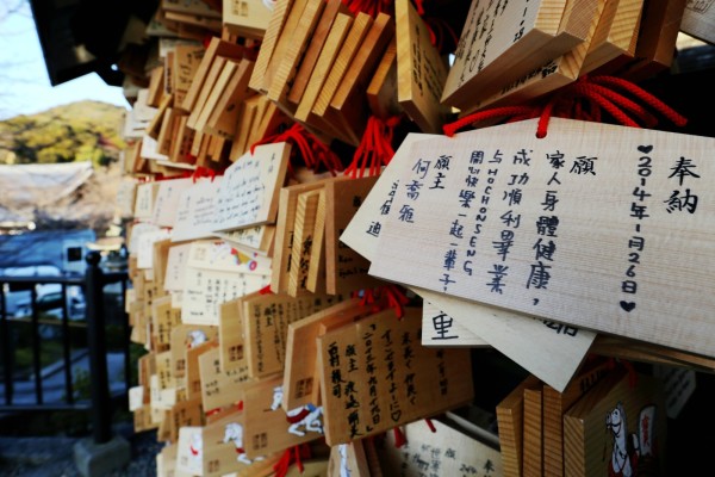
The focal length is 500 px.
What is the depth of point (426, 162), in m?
0.77
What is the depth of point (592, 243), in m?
0.60
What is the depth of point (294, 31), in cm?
91.2
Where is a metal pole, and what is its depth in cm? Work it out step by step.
Location: (97, 349)
Edges: (92, 252), (101, 443)
Apparent size = √((101 − 92)² + (443 − 252)²) = 191 px
True size ≈ 105.0 cm
Distance from the camera = focal length × true size ÷ apparent size = 500 × 105.0 ÷ 191 = 274.9 cm
